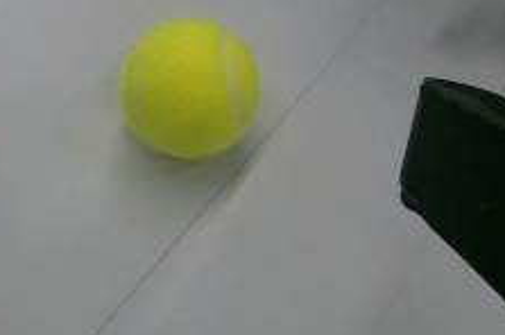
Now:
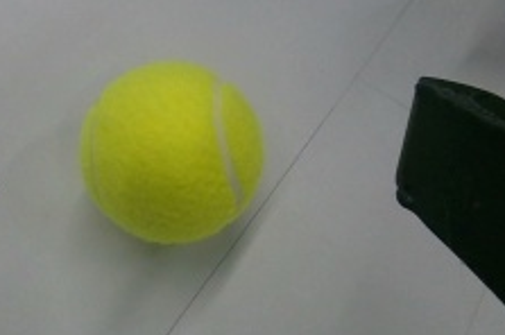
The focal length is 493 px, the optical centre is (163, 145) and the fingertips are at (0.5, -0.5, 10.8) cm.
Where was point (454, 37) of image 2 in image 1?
[425, 20]
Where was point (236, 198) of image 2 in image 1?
[240, 112]
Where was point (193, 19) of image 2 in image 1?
[206, 2]
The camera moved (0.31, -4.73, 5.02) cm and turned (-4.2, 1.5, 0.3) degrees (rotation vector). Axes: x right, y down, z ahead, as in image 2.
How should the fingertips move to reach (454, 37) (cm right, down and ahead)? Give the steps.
Same point in image 1: (425, 20)
Lens distortion: small
Corrected for the turn = (425, 20) rotated by (4.2, -1.5, -0.3) degrees = (413, -19)
Disparity in y = -19 − 37 = -56 px
Pixels from centre = -19 − 145 = -164 px
Depth = (focal length × move down − pixels from centre × move ahead) / disparity = (493 × (-4.73) − (-164) × 5.02) / (-56) = (-2331.89 − (-823.28)) / (-56) = -1508.61 / (-56) = 26.9 cm
Right of the camera ≈ 16.0 cm
Down from the camera ≈ -6.0 cm
From the fingertips = (right, down, depth) − fingertips = (16.0, -6.0, 26.9) − (0.5, -0.5, 10.8) = (15.5, -5.5, 16.1) cm
Between the fingers? no
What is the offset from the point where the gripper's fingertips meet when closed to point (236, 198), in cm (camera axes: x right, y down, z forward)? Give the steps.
Same point in image 1: (240, 112)
Lens distortion: small
Corrected for the turn = (240, 112) rotated by (4.2, -1.5, -0.3) degrees = (227, 75)
Disparity in y = 75 − 198 = -123 px
Pixels from centre = 75 − 145 = -70 px
Depth = (focal length × move down − pixels from centre × move ahead) / disparity = (493 × (-4.73) − (-70) × 5.02) / (-123) = (-2331.89 − (-351.4)) / (-123) = -1980.49 / (-123) = 16.1 cm
Right of the camera = (x − centre x) × depth / focal length = (236 − 163) × 16.1 / 493 = 2.4 cm
Down from the camera = (y − centre y) × depth / focal length = (198 − 145) × 16.1 / 493 = 1.7 cm
From the fingertips = (right, down, depth) − fingertips = (2.4, 1.7, 16.1) − (0.5, -0.5, 10.8) = (1.9, 2.2, 5.3) cm
Between the fingers? no
